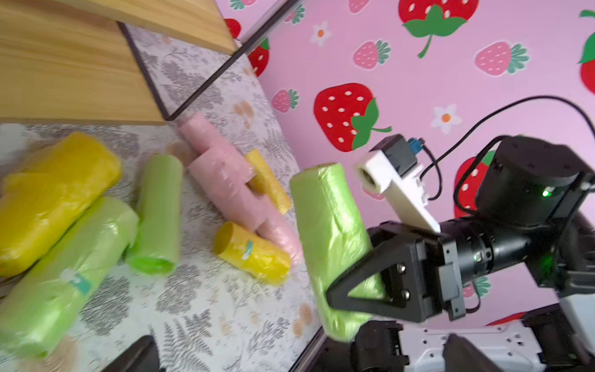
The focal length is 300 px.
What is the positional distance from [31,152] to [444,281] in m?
0.42

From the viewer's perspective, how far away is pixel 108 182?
0.34 m

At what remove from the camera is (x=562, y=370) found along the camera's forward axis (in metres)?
0.35

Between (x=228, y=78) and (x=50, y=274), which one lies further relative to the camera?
(x=228, y=78)

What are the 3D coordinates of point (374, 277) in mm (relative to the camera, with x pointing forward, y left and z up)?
(243, -64, -70)

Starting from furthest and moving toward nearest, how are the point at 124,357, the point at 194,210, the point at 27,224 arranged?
1. the point at 194,210
2. the point at 27,224
3. the point at 124,357

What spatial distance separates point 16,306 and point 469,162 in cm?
74.1

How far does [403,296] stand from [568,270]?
154 mm

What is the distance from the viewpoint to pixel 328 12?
75.2cm

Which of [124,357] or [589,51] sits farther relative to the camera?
[589,51]

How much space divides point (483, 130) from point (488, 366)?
67.3 centimetres

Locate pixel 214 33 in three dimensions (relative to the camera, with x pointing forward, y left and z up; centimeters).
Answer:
(37.1, 10.4, 18.0)

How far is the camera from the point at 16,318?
9.26 inches

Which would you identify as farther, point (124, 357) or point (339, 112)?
point (339, 112)

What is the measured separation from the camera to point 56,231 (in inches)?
10.93

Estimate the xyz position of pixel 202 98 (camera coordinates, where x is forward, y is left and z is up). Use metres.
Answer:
(0.591, 0.188, 0.163)

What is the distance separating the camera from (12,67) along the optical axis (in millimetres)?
332

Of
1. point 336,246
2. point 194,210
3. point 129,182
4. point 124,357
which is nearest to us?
point 124,357

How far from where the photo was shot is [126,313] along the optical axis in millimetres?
327

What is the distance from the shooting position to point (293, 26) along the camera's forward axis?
802 mm

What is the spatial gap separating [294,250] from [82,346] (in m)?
0.32

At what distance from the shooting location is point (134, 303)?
33.8 cm

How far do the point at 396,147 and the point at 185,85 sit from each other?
46.1 centimetres
